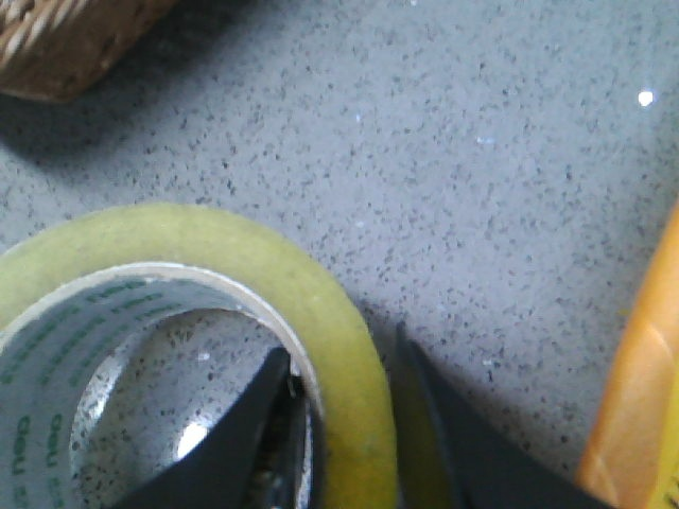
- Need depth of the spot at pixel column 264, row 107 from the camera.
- 22.6 centimeters
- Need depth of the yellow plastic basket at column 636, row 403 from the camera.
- 10.1 centimeters
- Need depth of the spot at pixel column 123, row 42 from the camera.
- 22.4 centimeters
